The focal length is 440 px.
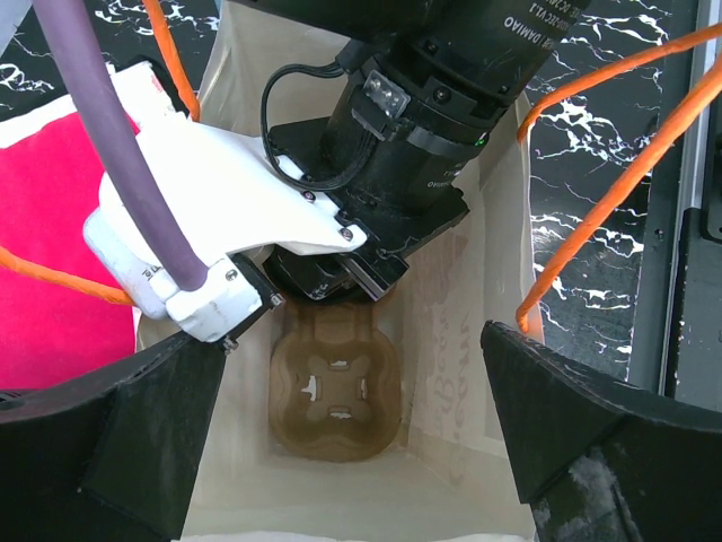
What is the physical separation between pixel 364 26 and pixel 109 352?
1.074ft

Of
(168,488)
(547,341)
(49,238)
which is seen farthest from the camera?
(547,341)

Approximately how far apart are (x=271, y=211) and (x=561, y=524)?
0.112 meters

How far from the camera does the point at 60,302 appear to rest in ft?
1.122

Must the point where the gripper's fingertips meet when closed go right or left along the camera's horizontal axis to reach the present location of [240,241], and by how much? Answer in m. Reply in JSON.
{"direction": "left", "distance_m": 0.032}

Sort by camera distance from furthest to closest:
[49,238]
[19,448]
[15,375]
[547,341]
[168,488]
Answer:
[547,341] > [49,238] > [15,375] > [168,488] > [19,448]

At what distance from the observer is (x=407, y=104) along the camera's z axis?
143 millimetres

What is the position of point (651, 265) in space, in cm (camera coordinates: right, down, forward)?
(29.0, -0.9, 43.8)

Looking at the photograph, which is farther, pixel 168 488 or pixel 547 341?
pixel 547 341

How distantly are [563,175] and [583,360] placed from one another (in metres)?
0.189

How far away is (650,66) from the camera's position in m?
0.492

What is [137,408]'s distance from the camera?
8.9 cm

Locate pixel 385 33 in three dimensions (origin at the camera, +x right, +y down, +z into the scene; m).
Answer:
(0.006, -0.067, 0.120)

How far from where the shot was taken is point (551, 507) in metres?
0.099

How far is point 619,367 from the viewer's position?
40.6cm

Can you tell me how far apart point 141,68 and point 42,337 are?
25.8 centimetres

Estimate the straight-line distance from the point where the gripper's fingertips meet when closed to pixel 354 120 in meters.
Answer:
0.075

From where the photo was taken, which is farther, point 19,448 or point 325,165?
point 325,165

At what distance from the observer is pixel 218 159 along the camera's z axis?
13.5 cm

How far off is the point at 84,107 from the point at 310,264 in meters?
0.099

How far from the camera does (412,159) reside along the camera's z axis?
154 millimetres

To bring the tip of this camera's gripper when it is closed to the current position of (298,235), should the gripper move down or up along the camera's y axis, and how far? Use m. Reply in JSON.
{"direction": "up", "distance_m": 0.032}

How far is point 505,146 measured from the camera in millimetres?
193

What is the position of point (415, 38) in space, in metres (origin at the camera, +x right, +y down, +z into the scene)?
(0.016, -0.070, 0.130)

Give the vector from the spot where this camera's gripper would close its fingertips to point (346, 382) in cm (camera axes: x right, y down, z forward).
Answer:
(-1.1, 6.8, 20.9)

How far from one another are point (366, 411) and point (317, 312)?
89mm

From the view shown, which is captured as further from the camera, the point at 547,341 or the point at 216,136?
the point at 547,341
